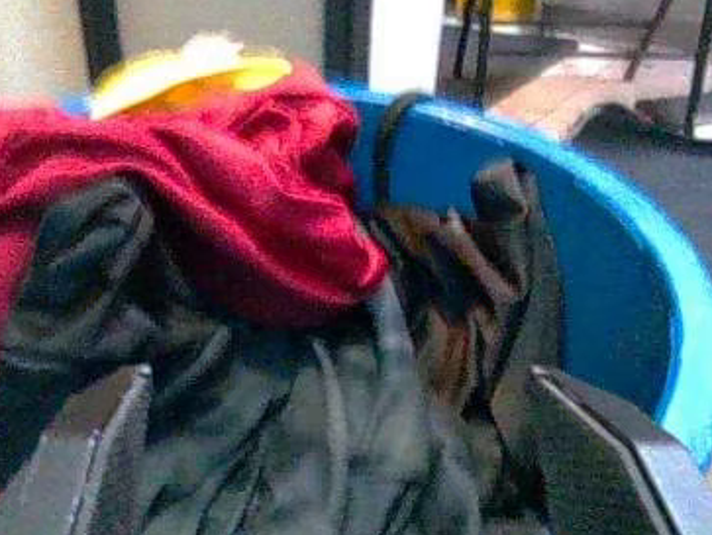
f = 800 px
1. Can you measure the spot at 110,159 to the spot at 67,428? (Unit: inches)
8.0 inches.
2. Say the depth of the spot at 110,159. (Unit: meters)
0.273 meters.
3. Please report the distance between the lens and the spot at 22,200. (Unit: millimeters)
269 millimeters.
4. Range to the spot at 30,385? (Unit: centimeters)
22.8 centimeters.
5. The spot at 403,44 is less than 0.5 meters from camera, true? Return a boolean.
False
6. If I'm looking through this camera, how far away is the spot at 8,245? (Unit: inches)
10.7 inches.
